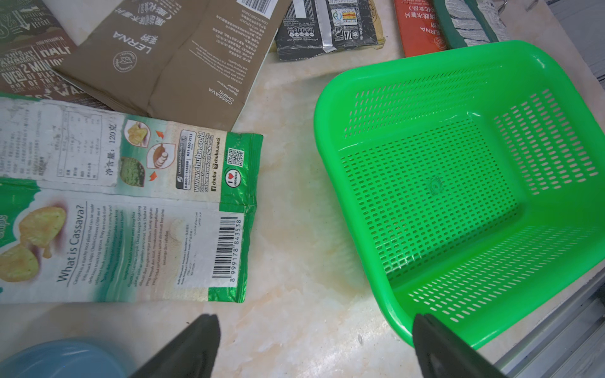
1. Fingertips to the light green bag at <131, 202>, what's the distance?
21.9 centimeters
